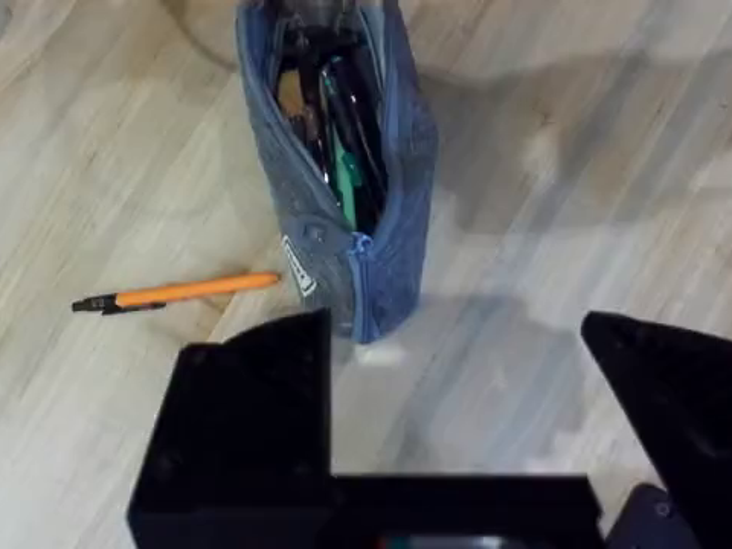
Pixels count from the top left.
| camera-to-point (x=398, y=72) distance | 12.7 inches. |
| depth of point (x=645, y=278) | 15.0 inches. |
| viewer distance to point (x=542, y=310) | 14.9 inches. |
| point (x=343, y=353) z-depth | 14.8 inches. |
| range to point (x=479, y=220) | 15.3 inches. |
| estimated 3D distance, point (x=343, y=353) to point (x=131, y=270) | 6.4 inches. |
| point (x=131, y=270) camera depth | 15.2 inches. |
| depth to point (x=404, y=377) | 14.7 inches. |
